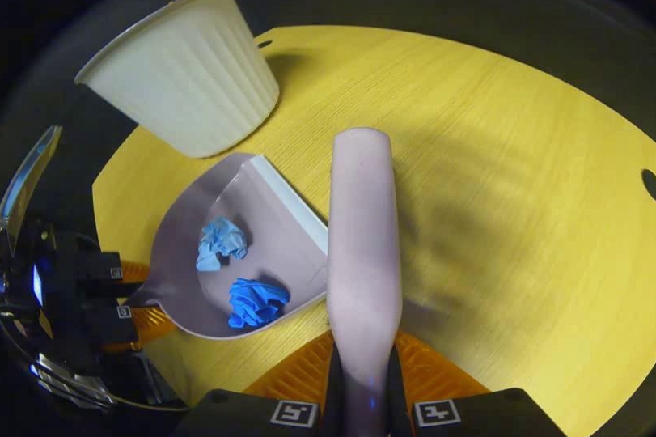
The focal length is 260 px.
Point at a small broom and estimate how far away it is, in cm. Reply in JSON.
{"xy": [364, 244], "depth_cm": 11.6}
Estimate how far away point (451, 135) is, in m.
0.231
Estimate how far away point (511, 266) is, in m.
0.195
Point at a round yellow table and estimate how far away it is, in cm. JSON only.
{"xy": [527, 220], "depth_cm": 20.1}
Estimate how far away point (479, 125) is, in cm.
22.8
